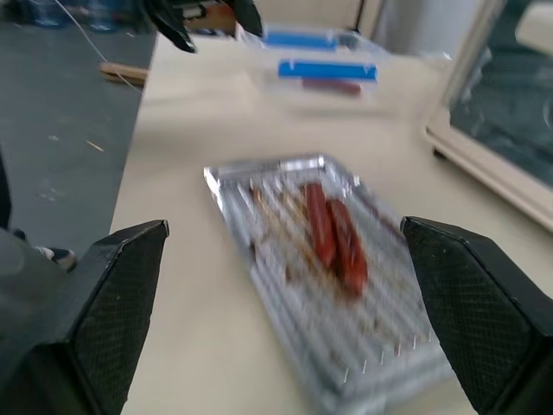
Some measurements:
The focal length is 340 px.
| pixel column 99, row 375 distance from lens | 6 cm. |
| camera depth of pixel column 511, row 191 | 32 cm. |
| pixel column 316, row 394 distance from viewpoint | 18 cm. |
